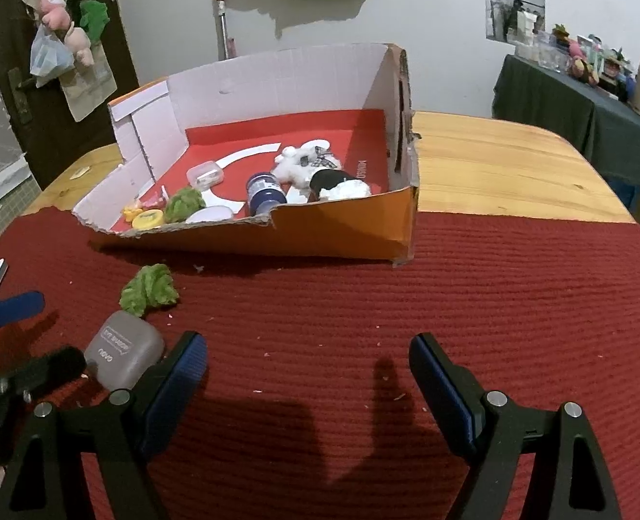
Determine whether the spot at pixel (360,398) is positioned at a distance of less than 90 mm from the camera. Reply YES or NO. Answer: NO
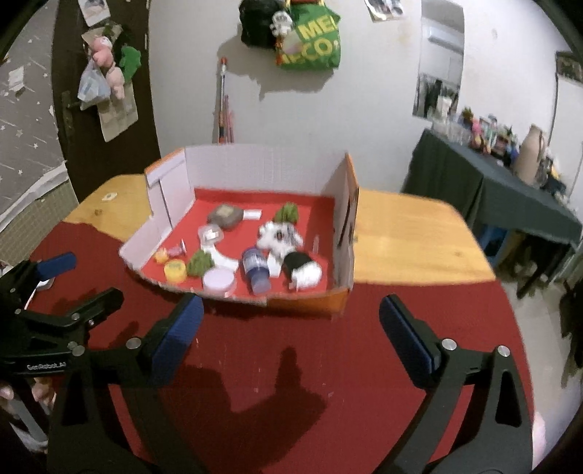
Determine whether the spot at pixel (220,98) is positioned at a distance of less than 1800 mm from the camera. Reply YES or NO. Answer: YES
